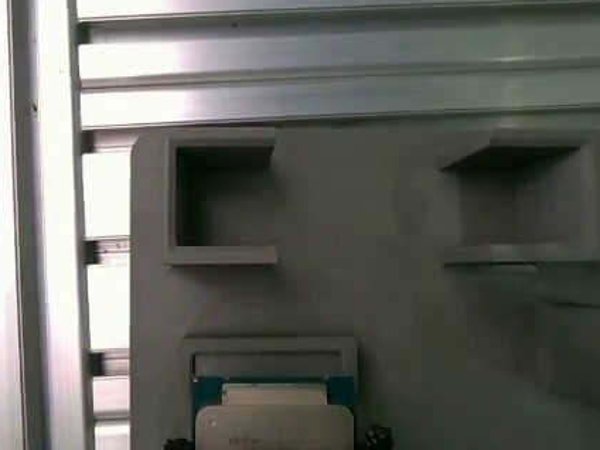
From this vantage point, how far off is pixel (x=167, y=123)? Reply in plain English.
Looks like 20.0 centimetres.
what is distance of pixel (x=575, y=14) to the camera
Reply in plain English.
Somewhere near 22.3 centimetres.
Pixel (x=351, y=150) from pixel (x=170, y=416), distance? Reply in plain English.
Approximately 11.2 centimetres.
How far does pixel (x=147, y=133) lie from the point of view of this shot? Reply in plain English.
The camera is 19.5 centimetres from pixel (x=147, y=133).
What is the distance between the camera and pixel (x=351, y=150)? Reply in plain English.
20.2 centimetres.
